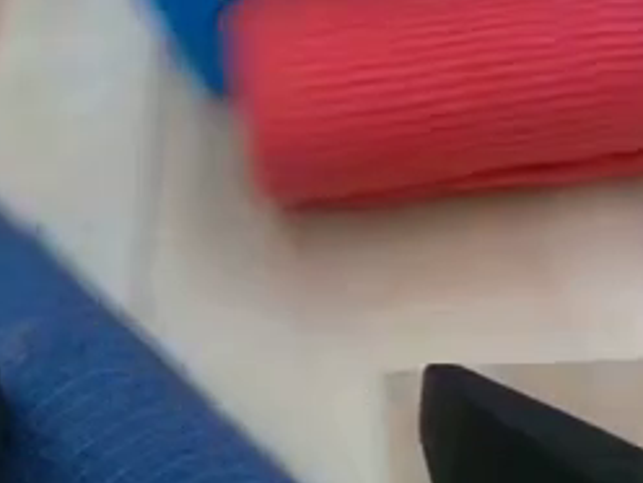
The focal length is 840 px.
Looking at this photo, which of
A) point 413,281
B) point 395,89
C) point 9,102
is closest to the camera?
point 395,89

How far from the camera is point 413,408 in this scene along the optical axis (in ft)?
0.478

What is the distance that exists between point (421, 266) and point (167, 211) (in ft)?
0.172

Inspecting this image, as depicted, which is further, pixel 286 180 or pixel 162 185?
pixel 162 185

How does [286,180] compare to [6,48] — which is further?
[6,48]

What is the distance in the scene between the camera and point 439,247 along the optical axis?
165 mm

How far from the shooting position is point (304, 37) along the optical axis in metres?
0.142

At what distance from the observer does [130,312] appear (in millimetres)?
159

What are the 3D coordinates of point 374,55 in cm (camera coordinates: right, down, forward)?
(0.8, -3.0, 14.0)

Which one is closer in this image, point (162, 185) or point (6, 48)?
point (162, 185)

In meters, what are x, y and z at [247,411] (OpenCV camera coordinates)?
(-0.013, 0.029, 0.146)

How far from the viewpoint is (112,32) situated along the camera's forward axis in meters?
0.211

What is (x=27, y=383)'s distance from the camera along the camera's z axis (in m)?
0.108

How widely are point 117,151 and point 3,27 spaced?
0.208 ft

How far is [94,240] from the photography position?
0.170 metres

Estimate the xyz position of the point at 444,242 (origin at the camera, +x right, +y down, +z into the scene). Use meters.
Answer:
(0.022, 0.000, 0.166)

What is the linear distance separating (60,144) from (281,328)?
73 millimetres

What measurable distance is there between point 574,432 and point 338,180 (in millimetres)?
63

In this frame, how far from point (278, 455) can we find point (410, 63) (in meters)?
0.067

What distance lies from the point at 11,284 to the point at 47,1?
0.127 metres

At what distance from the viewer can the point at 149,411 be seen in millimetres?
107

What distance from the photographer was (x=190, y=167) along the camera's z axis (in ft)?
0.594

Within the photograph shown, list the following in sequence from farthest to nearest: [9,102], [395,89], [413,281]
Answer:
[9,102], [413,281], [395,89]
